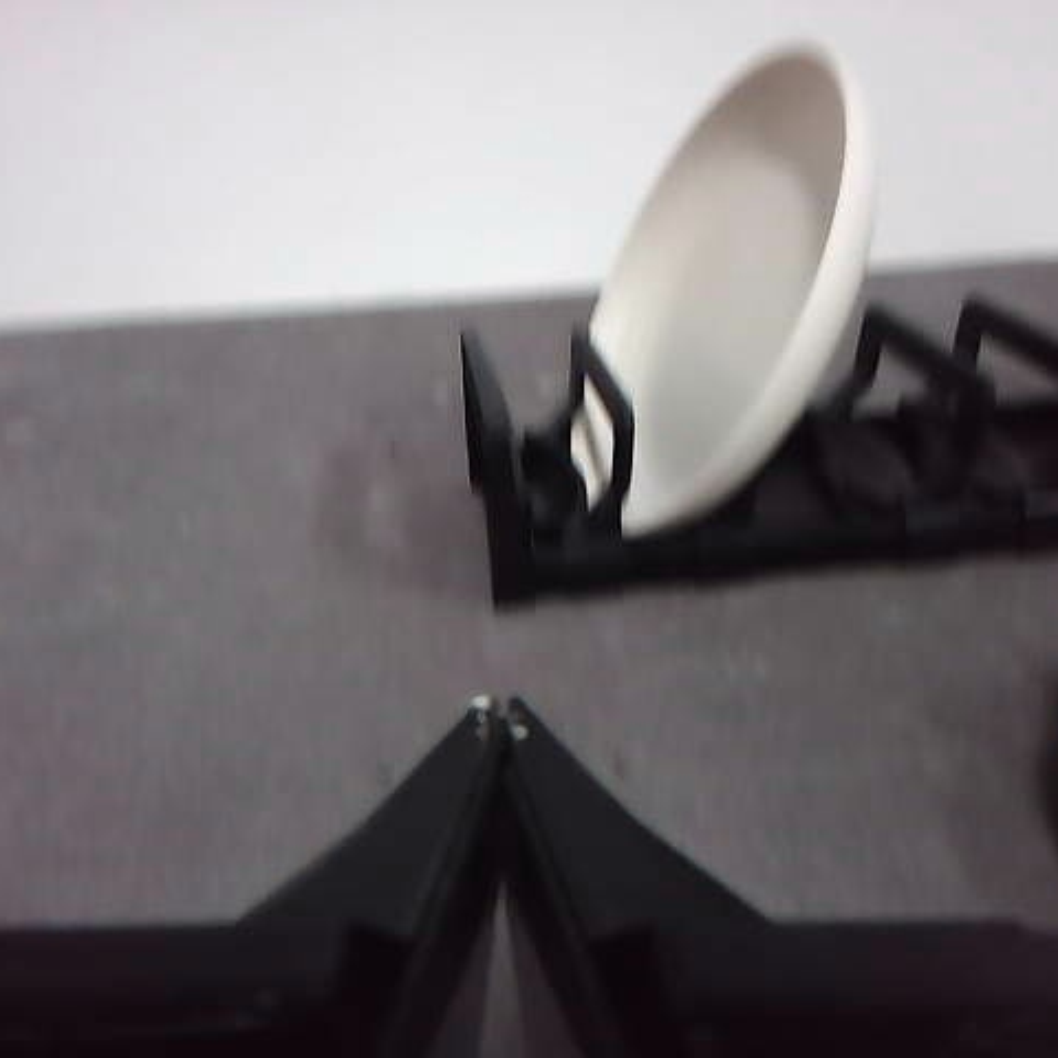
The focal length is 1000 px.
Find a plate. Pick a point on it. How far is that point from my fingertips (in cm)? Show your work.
Where the fingertips would meet: pixel (498, 732), depth ≈ 13.3 cm
Plate: pixel (730, 292), depth ≈ 41.3 cm
Forward = object depth − fingertip depth = 41.3 − 13.3 = 28.0 cm
Right of the fingertips ≈ 9.6 cm
Down from the fingertips ≈ -12.5 cm
Total distance = √(forward² + right² + down²) = √(28.0² + 9.6² + (-12.5)²) = 32.1 cm
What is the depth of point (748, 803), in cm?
29.5
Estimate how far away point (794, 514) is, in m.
0.43
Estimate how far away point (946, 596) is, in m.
0.39
